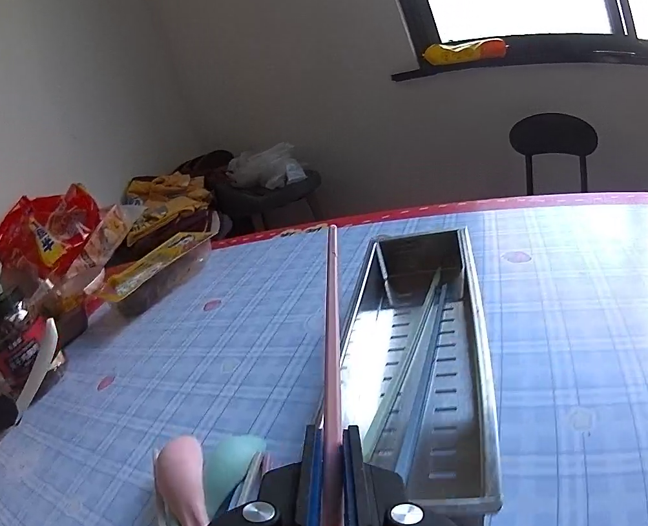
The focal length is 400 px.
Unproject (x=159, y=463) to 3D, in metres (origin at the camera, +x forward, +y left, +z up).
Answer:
(0.219, 0.109, -0.126)

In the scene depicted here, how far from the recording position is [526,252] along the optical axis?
14.53 inches

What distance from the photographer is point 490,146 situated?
44.11 inches

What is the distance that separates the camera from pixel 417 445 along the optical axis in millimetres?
209

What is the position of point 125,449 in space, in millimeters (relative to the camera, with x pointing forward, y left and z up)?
(278, 170, -150)

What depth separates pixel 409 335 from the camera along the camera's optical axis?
0.308 metres

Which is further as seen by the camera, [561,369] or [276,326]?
[276,326]

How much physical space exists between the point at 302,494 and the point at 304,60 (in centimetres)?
133.1

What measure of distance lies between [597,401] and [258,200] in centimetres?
104.3

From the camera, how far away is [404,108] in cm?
116.4

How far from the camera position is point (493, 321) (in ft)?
0.952

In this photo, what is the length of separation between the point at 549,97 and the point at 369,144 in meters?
0.597

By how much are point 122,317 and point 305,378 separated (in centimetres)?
38.9

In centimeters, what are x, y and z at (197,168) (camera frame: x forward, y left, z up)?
(121.5, 40.2, 31.6)

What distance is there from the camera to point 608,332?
23.5 centimetres

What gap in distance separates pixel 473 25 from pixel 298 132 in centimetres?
70.3

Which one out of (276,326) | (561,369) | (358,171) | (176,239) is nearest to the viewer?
(561,369)

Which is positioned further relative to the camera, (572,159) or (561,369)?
(572,159)

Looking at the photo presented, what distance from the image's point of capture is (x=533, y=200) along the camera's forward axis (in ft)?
1.578

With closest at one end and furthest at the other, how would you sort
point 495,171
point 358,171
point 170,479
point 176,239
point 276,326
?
point 170,479 < point 276,326 < point 176,239 < point 495,171 < point 358,171

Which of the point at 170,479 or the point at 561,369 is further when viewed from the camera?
the point at 561,369

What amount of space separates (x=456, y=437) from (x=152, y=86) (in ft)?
4.742

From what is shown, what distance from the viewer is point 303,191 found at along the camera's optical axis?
3.868ft
